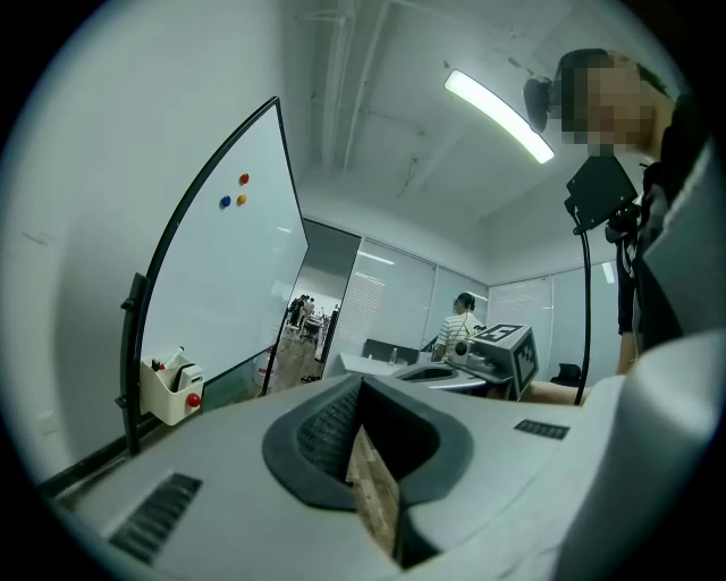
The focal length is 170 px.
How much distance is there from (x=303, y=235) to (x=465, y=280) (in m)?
2.639

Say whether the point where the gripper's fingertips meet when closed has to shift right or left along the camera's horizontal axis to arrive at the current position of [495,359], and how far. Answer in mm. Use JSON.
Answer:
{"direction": "right", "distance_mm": 128}

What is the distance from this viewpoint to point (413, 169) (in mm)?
2299

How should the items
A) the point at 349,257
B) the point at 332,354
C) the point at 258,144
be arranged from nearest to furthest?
the point at 258,144 → the point at 332,354 → the point at 349,257

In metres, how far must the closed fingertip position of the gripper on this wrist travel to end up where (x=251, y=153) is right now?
0.578

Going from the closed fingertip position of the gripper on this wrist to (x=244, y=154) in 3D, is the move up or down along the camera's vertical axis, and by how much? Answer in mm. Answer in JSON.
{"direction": "up", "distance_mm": 402}

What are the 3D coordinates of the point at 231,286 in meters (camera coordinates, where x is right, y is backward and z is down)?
(-0.450, -0.508, -0.006)

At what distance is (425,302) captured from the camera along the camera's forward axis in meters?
2.410

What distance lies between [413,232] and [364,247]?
0.850m

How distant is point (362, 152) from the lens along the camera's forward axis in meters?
2.209

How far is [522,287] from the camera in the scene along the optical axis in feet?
7.056

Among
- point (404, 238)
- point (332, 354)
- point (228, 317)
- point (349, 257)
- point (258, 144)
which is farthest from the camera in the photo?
point (349, 257)

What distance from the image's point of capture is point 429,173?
6.876 ft

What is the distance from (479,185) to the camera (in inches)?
84.50

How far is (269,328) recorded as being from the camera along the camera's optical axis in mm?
1030

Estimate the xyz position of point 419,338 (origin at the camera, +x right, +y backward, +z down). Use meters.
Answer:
(0.807, -2.312, 0.718)

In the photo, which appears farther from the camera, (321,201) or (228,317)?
(321,201)

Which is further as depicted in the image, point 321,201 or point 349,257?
point 349,257

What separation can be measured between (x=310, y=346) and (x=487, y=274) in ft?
12.996

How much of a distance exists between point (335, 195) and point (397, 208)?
3.225 feet

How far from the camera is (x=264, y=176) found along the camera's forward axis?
18.21 inches

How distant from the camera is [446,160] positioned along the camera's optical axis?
196.0 centimetres

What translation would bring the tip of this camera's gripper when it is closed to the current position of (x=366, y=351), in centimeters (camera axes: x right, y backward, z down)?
(5.1, -199.2, 75.0)

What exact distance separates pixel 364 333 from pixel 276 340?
1159 mm

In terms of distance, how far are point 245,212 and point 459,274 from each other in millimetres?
2936

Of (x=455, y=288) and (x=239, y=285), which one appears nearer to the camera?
(x=239, y=285)

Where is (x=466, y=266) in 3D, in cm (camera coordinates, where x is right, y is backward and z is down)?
(180.1, -267.3, -38.4)
